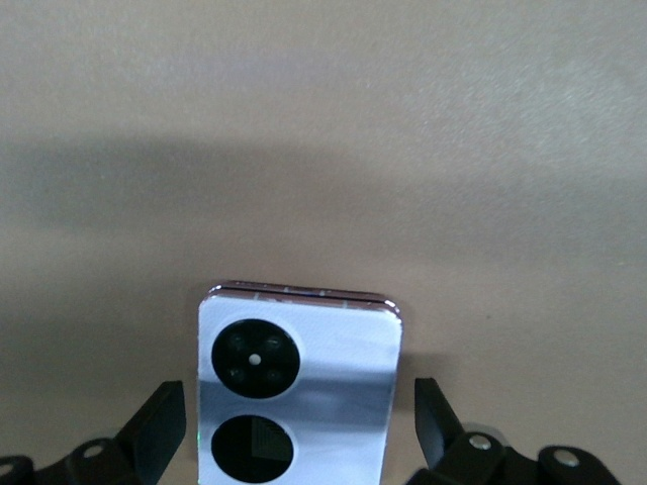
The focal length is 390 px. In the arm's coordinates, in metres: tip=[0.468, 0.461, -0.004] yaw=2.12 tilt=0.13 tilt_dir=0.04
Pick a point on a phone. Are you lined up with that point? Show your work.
Phone: at (299, 394)
Where the gripper would land: (300, 386)
Gap right in the image ≈ 0.002 m
Gap up in the image ≈ 0.011 m (measured in the arm's xy plane; from this camera angle, the point appears below the landing spot)
Image right, in the arm's axes = (cos(yaw), sin(yaw)) = (cos(2.12), sin(2.12)) = (-0.522, 0.853)
Image up, in the arm's axes = (-sin(yaw), cos(yaw)) = (-0.853, -0.522)
Move = gap right × image right + gap up × image up = 0.002 × (-0.522, 0.853) + 0.011 × (-0.853, -0.522) = (-0.010, -0.004) m
Goal = tip + move = (0.468, 0.461) + (-0.010, -0.004) = (0.458, 0.457) m
Distance to move = √((-0.010)² + (-0.004)²) = 0.011 m
Lined up (within 0.02 m)? 0.011 < 0.02, so yes
